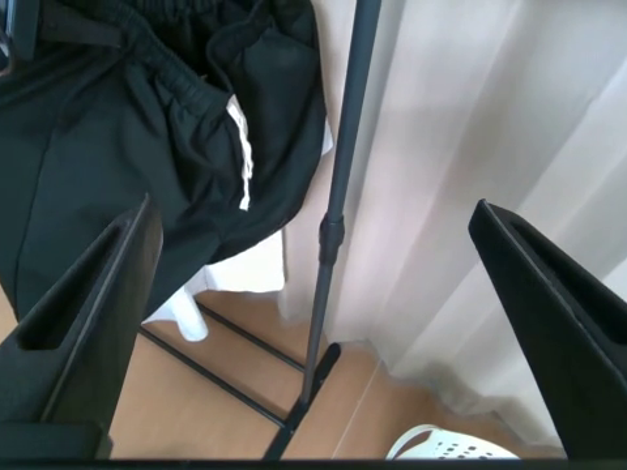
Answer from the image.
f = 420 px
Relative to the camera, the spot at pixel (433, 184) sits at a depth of 712 mm.
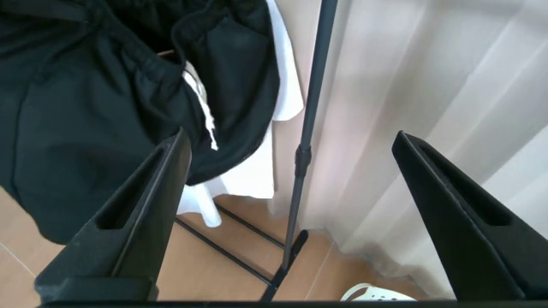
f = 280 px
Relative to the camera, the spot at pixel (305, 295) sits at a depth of 1118 mm.
